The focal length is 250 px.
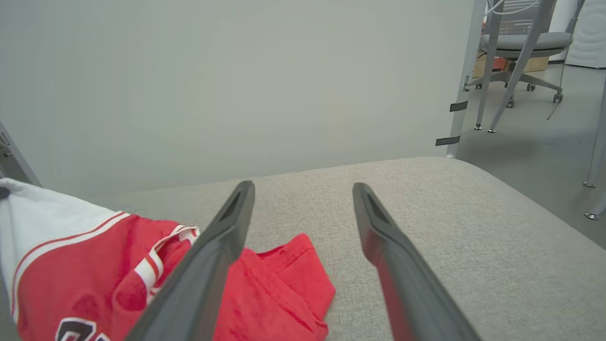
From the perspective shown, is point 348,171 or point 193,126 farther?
point 193,126

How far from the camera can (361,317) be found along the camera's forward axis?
20.6 cm

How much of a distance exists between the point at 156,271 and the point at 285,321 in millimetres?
105

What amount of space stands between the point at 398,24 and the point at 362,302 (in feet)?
1.81

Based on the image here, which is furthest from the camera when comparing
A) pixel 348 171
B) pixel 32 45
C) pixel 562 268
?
pixel 32 45

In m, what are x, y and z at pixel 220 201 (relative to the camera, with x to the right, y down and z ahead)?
(-0.128, 0.047, 0.378)

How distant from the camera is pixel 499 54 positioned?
5.213 ft

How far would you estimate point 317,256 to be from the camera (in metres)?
0.26

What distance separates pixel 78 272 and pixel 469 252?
0.35 meters

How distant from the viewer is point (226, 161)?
671 mm

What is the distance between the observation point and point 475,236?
0.905ft

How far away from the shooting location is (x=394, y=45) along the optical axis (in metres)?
0.55

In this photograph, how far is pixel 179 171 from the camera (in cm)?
67.7

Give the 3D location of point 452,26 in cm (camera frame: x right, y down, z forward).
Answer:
(32.8, -31.5, 53.7)

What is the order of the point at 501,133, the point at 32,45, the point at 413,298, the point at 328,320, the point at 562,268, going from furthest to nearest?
the point at 501,133 → the point at 32,45 → the point at 562,268 → the point at 328,320 → the point at 413,298

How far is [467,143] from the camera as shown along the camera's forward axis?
4.534 ft

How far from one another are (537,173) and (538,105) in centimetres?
104.2

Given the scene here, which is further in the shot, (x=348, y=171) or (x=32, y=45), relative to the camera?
(x=32, y=45)

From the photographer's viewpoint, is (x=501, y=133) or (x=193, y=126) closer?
(x=193, y=126)

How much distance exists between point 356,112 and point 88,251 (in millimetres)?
574

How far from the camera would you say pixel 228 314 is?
0.17 meters

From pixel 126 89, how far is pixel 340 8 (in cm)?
52.0

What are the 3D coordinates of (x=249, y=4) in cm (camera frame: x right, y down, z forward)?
(-11.1, -34.2, 49.3)
